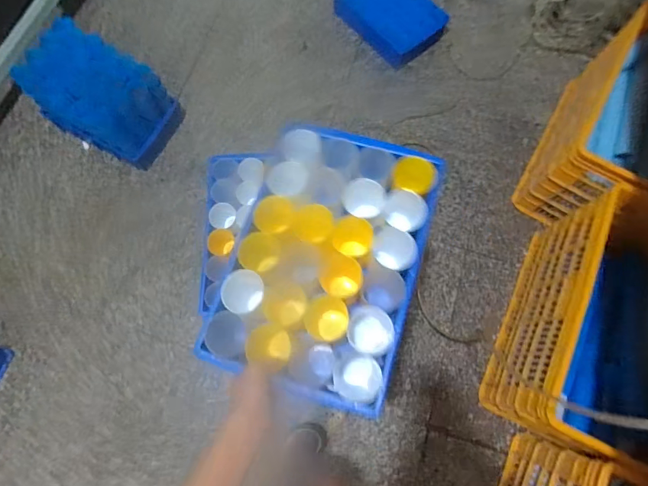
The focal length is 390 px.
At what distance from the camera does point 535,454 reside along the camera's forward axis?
1057 mm

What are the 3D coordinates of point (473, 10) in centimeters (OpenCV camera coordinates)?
(58.4, -90.7, 153.4)

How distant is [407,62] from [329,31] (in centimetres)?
32.1

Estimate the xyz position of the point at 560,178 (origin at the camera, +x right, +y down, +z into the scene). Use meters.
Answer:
(0.694, -0.189, 1.156)

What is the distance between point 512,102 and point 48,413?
1.84m

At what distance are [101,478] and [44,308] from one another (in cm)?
53.6

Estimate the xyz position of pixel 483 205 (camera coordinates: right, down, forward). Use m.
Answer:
(0.558, -0.131, 1.374)

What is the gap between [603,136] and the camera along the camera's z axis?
1.17m

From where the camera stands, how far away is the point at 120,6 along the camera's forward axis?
1550 millimetres

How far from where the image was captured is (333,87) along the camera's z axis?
147.8 cm

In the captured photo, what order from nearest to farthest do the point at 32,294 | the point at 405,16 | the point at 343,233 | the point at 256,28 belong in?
1. the point at 343,233
2. the point at 32,294
3. the point at 405,16
4. the point at 256,28

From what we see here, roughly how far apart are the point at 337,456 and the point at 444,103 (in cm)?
124.3

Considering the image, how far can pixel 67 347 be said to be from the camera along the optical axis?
119.6 cm

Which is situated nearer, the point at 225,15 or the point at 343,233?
the point at 343,233

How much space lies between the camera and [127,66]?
116.7 cm

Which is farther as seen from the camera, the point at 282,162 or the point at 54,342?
the point at 54,342

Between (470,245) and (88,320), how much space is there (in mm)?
1256

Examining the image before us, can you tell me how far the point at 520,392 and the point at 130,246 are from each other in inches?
48.67

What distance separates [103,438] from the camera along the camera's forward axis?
113.1 centimetres

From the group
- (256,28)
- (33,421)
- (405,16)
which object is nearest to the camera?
(33,421)

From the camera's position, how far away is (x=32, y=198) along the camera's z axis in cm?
131.8

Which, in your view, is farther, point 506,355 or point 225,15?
point 225,15

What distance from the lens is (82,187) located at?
4.408ft
